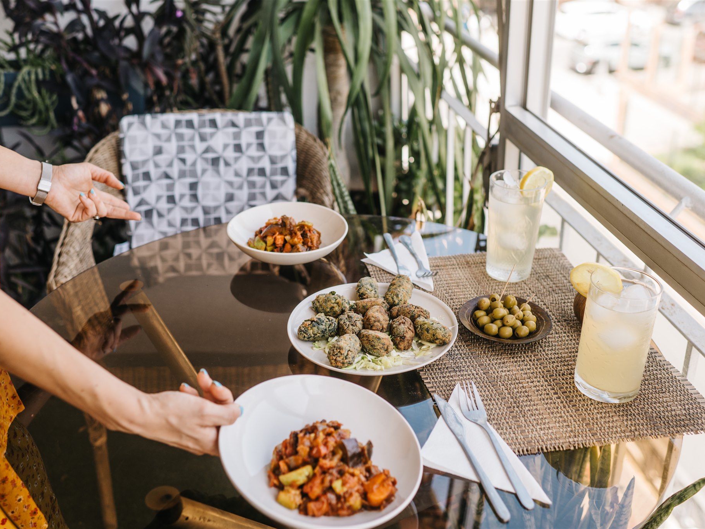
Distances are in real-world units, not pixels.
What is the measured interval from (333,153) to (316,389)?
80.0 inches

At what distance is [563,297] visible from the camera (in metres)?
1.16

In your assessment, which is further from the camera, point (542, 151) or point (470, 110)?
point (470, 110)

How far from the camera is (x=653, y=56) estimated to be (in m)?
13.1

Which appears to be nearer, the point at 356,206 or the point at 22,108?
the point at 22,108

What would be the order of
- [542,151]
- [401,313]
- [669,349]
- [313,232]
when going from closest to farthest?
1. [401,313]
2. [313,232]
3. [542,151]
4. [669,349]

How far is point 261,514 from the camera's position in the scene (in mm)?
723

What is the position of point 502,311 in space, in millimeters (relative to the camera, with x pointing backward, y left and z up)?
(-1007, -262, -81)

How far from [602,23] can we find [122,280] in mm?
13803

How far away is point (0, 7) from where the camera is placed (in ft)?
7.72

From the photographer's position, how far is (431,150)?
2290 mm

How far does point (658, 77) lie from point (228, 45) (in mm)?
13916

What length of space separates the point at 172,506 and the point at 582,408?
0.60 m

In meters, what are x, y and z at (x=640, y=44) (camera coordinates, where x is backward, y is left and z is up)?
(-13.96, -6.96, 5.32)

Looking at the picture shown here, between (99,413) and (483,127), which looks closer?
(99,413)

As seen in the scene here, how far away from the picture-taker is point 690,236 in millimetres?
1151

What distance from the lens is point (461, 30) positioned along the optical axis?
2290 mm

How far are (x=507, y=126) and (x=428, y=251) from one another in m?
0.79

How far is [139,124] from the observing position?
1.90m

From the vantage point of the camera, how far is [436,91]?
2.33 meters

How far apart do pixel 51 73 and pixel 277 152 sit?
3.57ft

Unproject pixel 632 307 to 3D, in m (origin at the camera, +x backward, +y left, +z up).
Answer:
(-0.83, -0.40, -0.06)

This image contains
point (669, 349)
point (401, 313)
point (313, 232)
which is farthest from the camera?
point (669, 349)
